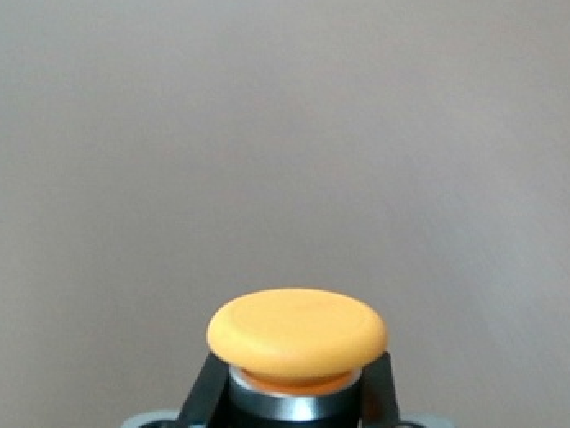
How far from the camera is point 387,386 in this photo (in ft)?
0.47

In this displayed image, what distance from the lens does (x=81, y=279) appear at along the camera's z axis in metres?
0.37

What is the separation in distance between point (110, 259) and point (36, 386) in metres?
0.07

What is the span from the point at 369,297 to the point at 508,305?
0.06 metres

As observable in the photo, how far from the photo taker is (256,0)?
16.50 inches

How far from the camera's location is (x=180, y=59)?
16.58 inches

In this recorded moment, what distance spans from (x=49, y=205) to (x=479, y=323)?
271 millimetres

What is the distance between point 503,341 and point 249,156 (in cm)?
17.2

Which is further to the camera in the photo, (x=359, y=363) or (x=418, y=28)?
(x=418, y=28)

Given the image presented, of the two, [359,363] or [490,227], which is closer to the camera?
[359,363]

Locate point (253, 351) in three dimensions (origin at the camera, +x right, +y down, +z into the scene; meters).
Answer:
(-0.006, 0.026, 0.126)

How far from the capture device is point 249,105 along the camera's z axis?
1.246 ft

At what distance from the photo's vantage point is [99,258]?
37.2 centimetres

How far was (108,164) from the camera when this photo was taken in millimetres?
403

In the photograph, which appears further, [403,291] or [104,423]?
[104,423]

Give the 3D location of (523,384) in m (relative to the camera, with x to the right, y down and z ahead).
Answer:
(0.097, 0.069, 0.255)

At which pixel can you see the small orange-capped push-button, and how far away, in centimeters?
(297, 336), 12.7 centimeters

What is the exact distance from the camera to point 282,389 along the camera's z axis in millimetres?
128
